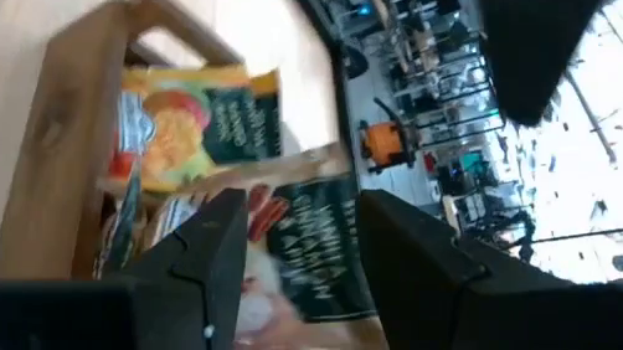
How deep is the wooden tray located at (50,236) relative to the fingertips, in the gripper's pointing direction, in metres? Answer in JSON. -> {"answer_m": 0.013}
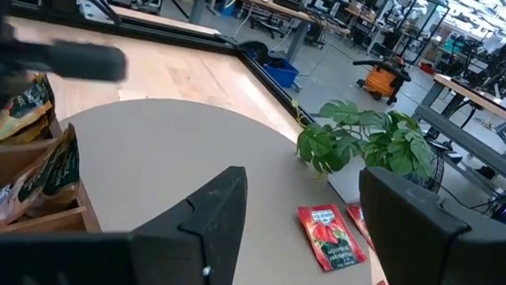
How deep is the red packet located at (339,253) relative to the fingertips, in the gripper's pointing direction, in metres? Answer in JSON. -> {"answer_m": 0.155}
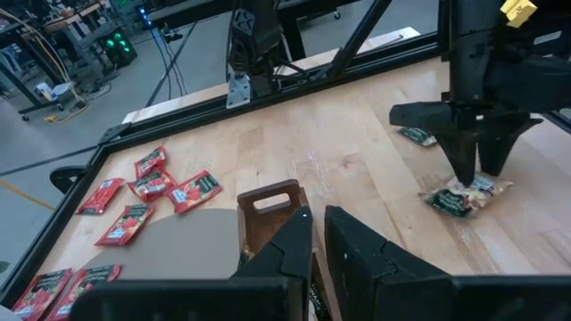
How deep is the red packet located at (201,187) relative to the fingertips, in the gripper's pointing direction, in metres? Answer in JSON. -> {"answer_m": 0.304}
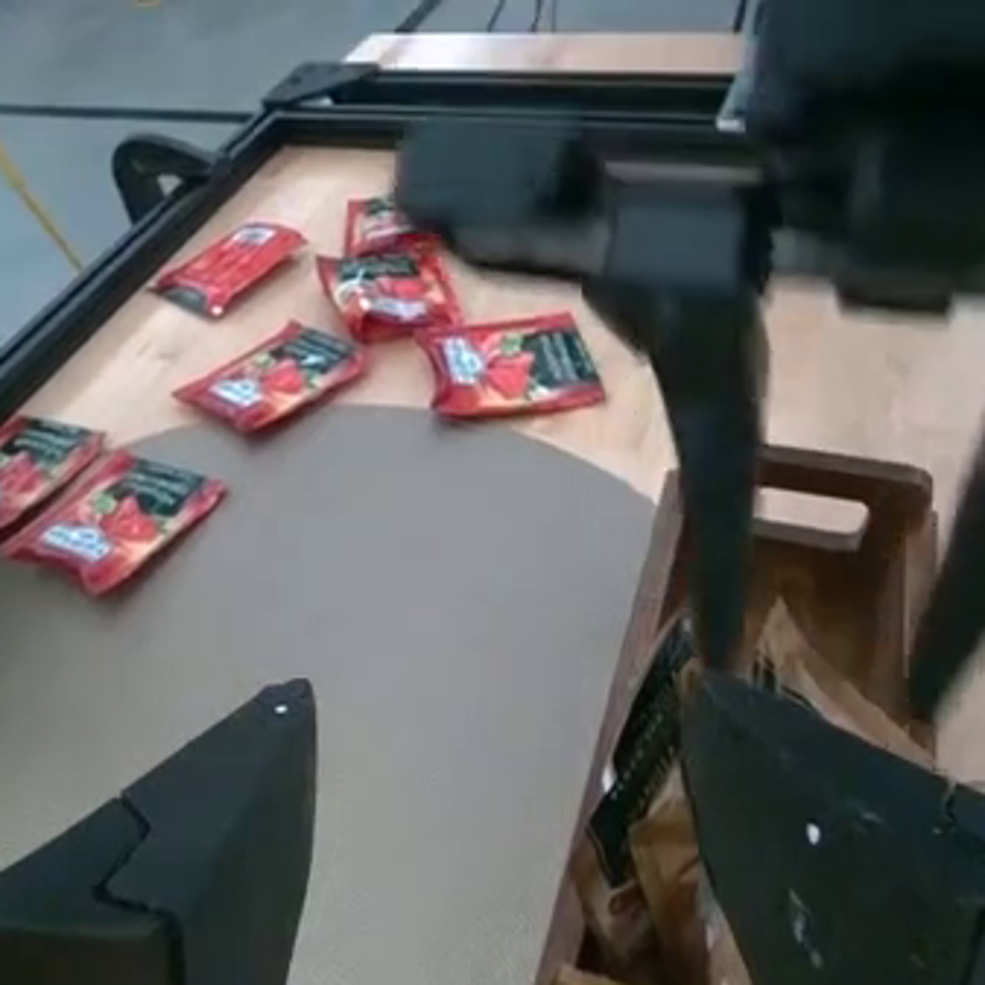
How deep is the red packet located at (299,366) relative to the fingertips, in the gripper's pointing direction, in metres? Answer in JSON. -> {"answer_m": 0.351}
